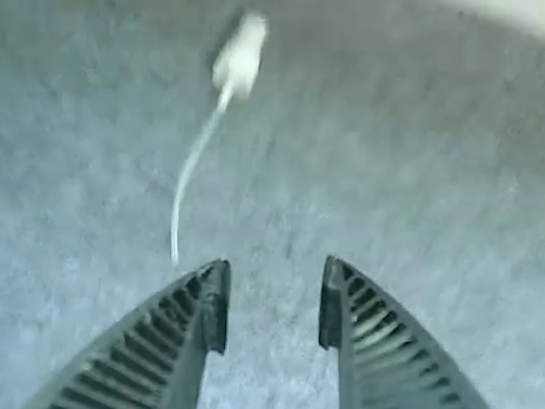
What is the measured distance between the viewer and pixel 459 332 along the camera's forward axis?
0.300 m

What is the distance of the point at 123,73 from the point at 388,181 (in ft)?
0.527

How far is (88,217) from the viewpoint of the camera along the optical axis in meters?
0.289

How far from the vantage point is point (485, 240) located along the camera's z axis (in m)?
0.315

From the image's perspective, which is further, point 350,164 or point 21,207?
point 350,164

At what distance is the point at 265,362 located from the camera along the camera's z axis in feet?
0.929

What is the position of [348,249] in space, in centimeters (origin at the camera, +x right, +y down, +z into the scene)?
(4.0, 2.4, 30.3)

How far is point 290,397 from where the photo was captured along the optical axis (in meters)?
0.281

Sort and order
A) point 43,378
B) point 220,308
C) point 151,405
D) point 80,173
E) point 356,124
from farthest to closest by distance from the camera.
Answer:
point 356,124, point 80,173, point 43,378, point 220,308, point 151,405

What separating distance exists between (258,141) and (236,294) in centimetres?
8.4

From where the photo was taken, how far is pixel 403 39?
342mm

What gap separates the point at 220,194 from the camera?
30.1 cm

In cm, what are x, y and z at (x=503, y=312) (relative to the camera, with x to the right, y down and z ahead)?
(12.3, 5.7, 30.6)

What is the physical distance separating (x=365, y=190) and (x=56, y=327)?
6.80 inches

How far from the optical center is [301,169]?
12.25 inches

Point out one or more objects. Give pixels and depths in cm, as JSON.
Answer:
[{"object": "carpet", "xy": [421, 185], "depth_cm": 31.8}]

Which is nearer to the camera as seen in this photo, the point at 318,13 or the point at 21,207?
the point at 21,207

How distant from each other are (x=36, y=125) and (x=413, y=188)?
0.207m
